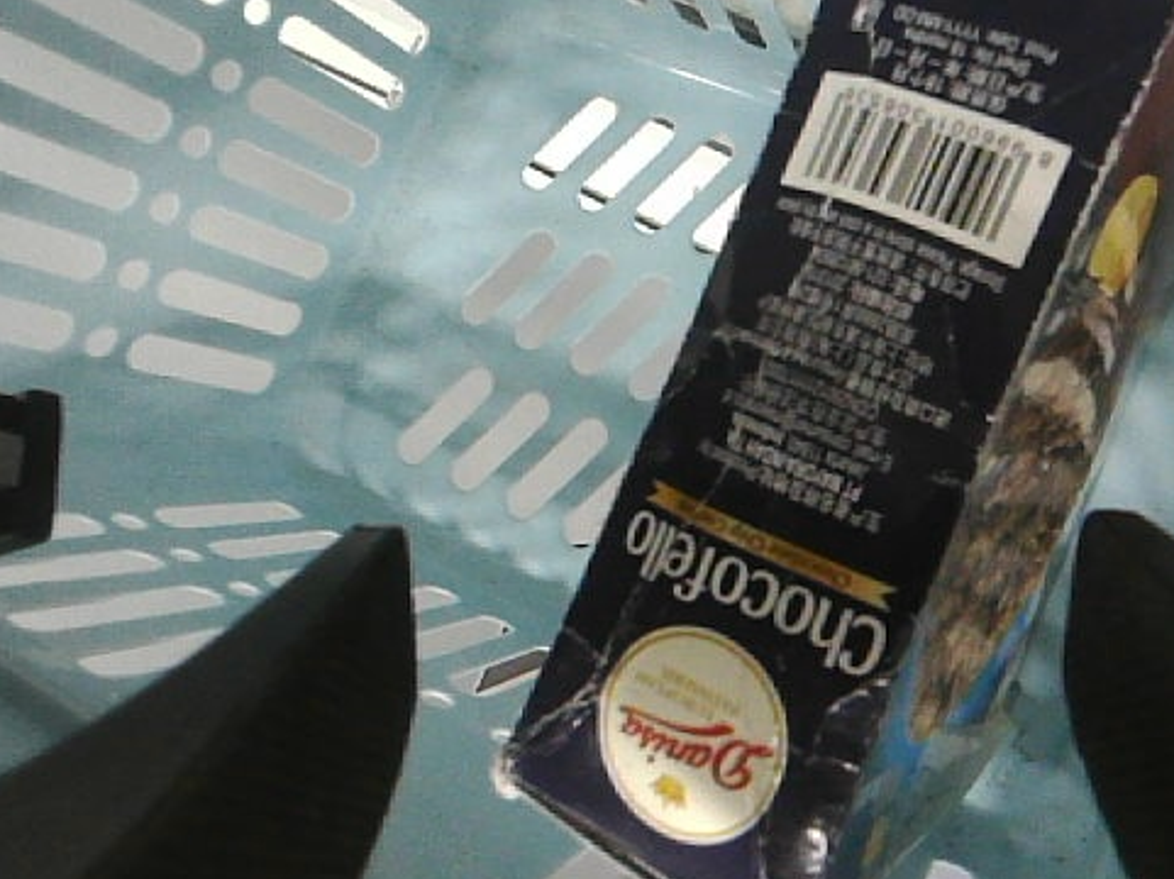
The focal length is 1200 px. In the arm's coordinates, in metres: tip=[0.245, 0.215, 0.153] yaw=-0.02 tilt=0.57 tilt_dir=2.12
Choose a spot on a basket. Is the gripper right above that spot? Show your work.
Basket: pixel (374, 72)
Going straight down, the gripper lands at: (770, 592)
Error right in the image ≈ -0.153 m
Error up in the image ≈ 0.111 m
Image right, in the arm's axes = (cos(yaw), sin(yaw)) = (cos(-0.02), sin(-0.02)) = (1.000, -0.020)
Image up, in the arm's axes = (-sin(yaw), cos(yaw)) = (0.020, 1.000)
Move = error right × image right + error up × image up = -0.153 × (1.000, -0.020) + 0.111 × (0.020, 1.000) = (-0.151, 0.114) m
Goal = tip + move = (0.245, 0.215) + (-0.151, 0.114) = (0.094, 0.329) m
Length of the move = √((-0.151)² + 0.114²) = 0.189 m
Lined up (within 0.02 m)? 0.189 ≥ 0.02, so no
